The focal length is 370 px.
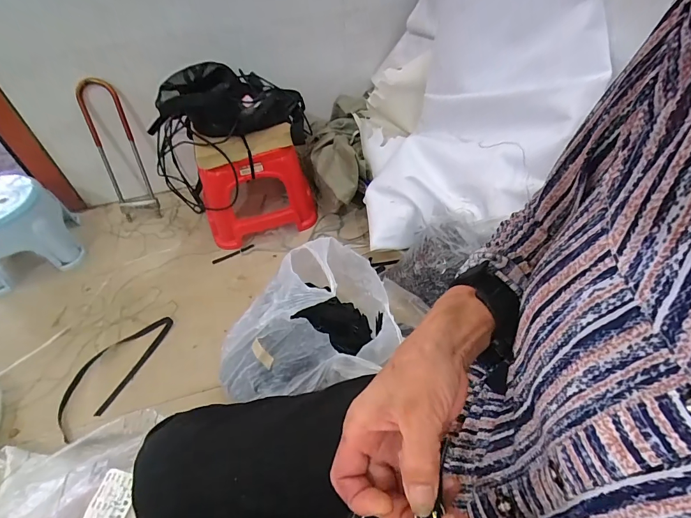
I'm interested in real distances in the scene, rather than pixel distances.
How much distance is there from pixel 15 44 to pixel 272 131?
62.6 cm

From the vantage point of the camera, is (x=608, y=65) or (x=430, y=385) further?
(x=608, y=65)

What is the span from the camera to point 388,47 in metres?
1.440

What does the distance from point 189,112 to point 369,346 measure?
709 millimetres

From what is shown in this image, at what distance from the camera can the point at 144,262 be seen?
106.1cm

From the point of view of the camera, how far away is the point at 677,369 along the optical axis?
0.493 ft

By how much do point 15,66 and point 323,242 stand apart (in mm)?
926

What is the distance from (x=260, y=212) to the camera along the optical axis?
127.8cm

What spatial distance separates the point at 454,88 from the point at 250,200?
0.699m

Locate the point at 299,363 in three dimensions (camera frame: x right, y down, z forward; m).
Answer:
(-0.077, 0.176, 0.621)

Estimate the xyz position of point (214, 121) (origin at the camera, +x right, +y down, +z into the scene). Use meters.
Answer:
(-0.325, -0.340, 0.915)

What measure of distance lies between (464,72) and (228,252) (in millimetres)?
793

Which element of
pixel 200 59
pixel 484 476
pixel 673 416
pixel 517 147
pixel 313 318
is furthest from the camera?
pixel 200 59

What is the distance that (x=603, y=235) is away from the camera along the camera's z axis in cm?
18.1

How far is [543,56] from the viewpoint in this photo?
80.7 cm

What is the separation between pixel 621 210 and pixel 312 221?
100.5 cm

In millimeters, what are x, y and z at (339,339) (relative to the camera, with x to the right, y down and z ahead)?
(-13, 156, 722)

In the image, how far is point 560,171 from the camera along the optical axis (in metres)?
0.300

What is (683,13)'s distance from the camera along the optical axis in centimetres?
18.1

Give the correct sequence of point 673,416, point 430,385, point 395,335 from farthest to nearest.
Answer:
1. point 395,335
2. point 430,385
3. point 673,416

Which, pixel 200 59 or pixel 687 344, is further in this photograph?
pixel 200 59

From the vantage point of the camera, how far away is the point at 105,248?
1.122 m

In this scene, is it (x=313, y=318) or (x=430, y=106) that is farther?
(x=430, y=106)
